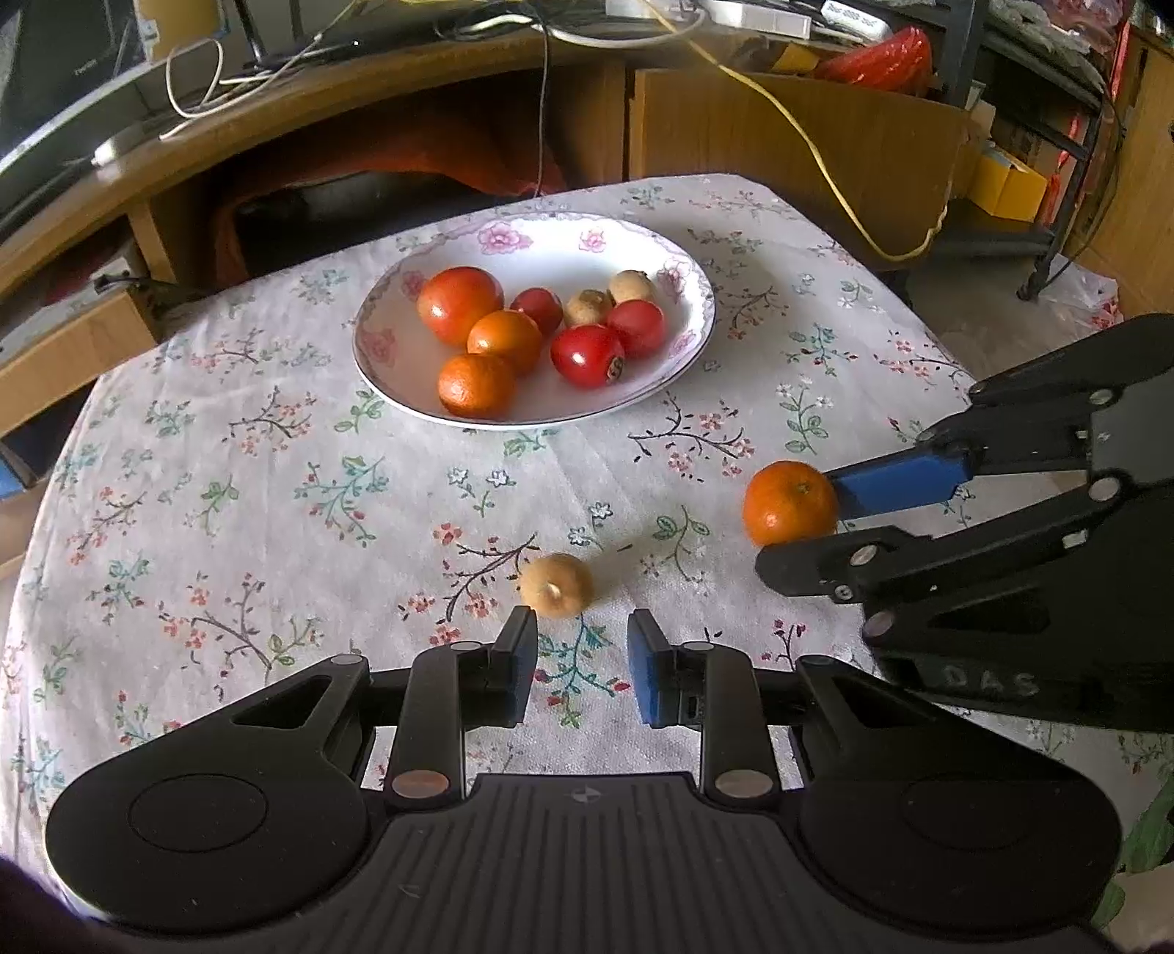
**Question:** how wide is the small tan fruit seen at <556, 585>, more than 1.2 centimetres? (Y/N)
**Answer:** Y

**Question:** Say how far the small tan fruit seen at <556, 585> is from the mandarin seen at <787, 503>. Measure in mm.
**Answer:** roughly 83 millimetres

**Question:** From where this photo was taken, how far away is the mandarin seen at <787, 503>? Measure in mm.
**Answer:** Roughly 162 millimetres from the viewpoint.

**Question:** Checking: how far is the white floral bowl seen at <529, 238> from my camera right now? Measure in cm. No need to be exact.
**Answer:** Roughly 32 centimetres from the viewpoint.

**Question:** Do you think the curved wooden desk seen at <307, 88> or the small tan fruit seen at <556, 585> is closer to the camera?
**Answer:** Should be the small tan fruit.

